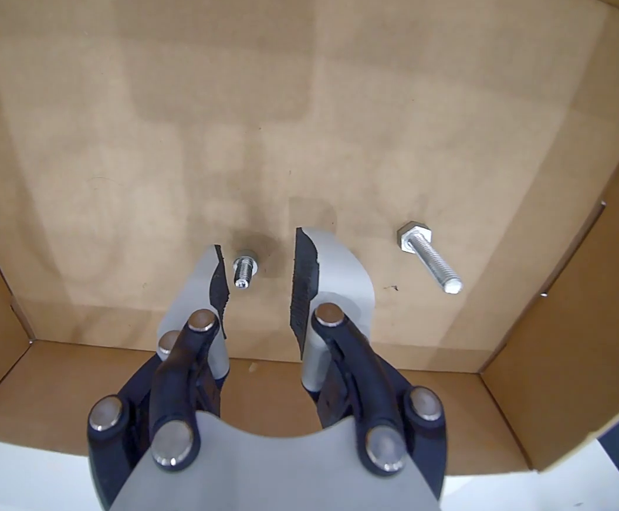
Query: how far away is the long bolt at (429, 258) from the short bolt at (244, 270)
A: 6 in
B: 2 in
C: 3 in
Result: C
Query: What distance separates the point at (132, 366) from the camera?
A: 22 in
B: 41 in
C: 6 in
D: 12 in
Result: C
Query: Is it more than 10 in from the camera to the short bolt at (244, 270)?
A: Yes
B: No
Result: B
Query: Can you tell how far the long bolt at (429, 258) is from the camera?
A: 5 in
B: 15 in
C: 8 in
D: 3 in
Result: A
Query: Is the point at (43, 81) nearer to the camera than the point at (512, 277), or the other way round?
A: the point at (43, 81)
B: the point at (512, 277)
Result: A
